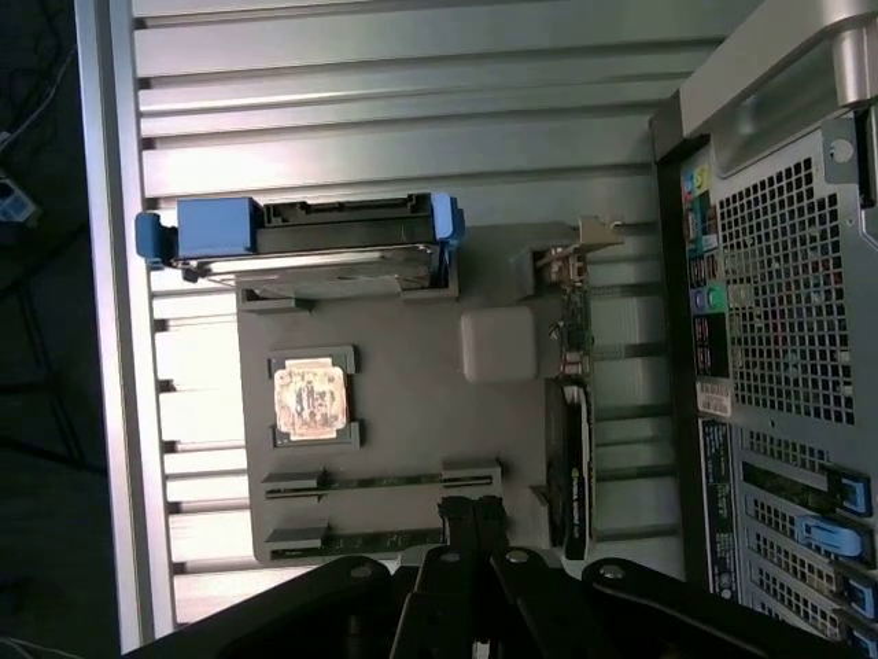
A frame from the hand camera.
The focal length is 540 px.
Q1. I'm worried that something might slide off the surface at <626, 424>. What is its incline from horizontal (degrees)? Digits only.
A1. 0

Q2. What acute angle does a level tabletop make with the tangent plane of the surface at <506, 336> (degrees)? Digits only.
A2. 1

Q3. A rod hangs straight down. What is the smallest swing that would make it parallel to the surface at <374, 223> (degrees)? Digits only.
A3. 85

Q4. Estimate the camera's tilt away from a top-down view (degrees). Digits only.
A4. 1

